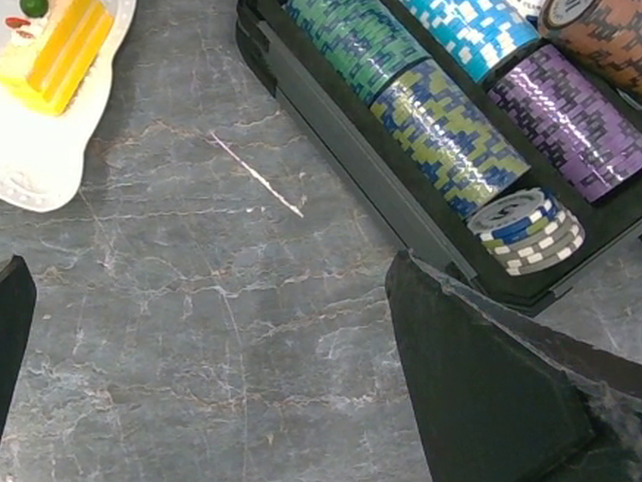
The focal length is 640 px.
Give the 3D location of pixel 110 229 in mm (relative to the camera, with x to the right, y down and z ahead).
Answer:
(-108, -5, 314)

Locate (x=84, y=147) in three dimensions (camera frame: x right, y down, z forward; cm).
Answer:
(-11.9, -4.7, 30.4)

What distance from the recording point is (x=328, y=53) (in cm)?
30.3

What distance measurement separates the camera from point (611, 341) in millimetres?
337

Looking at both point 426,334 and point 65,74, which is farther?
point 65,74

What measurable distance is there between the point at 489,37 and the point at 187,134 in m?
0.16

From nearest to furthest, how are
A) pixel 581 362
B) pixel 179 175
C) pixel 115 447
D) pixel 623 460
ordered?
pixel 623 460
pixel 581 362
pixel 115 447
pixel 179 175

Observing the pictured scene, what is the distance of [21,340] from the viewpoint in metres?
0.14

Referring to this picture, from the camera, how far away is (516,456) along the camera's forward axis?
9.5cm

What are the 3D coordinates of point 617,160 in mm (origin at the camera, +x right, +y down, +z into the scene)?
(124, -35, 291)

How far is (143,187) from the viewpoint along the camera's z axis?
1.061 feet

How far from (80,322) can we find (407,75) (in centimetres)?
19.2

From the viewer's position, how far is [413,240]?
0.30m

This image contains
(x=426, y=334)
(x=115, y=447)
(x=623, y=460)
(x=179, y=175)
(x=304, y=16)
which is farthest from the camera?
(x=179, y=175)

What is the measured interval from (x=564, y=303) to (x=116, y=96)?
0.26m

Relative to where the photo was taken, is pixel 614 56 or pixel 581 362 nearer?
pixel 581 362

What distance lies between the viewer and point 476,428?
10.8 cm

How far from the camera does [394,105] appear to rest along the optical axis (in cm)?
29.1

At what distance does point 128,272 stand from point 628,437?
27.0 cm

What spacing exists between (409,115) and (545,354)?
0.678 ft

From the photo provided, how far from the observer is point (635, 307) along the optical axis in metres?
0.34

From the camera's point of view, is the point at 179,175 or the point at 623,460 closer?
the point at 623,460

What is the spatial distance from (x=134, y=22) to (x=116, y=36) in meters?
0.03
